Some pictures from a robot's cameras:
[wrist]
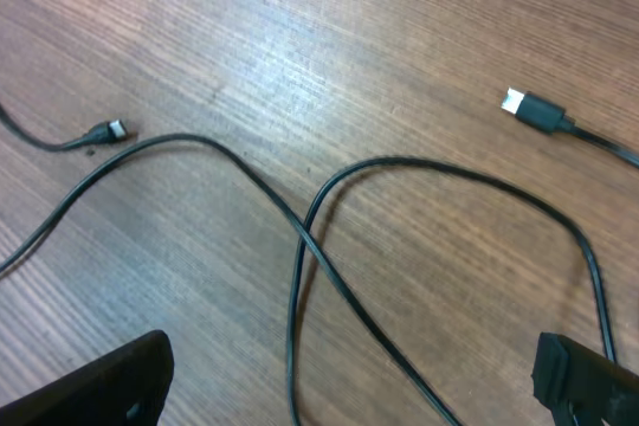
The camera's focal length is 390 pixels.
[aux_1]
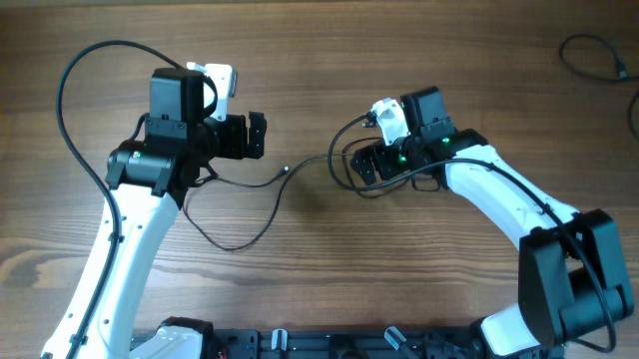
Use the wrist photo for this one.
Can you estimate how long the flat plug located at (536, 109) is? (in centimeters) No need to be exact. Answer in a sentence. The maximum extent of the flat plug located at (536, 109) is roughly 3 centimeters.
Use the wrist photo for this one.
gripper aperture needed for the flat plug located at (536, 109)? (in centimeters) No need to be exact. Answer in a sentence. Width-wise, the flat plug located at (536, 109) comes in at 1 centimeter.
